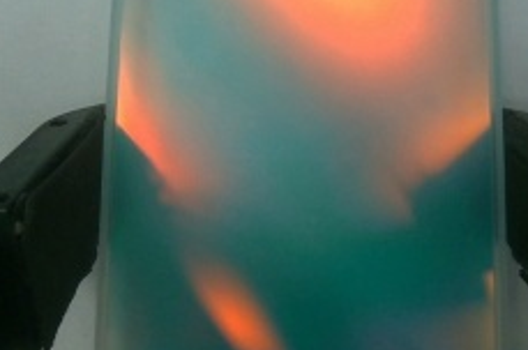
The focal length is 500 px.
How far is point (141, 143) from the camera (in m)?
0.088
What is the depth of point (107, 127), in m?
0.089
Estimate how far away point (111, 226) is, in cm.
8.7
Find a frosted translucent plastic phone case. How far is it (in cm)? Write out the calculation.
Pixel: (300, 206)
Endpoints: (111, 112), (489, 112)
Apparent span = 489 − 111 = 378 px
Real span ≈ 6.6 cm
Distance from the camera = focal length × real span / apparent span = 500 × 6.6 / 378 = 8.7 cm
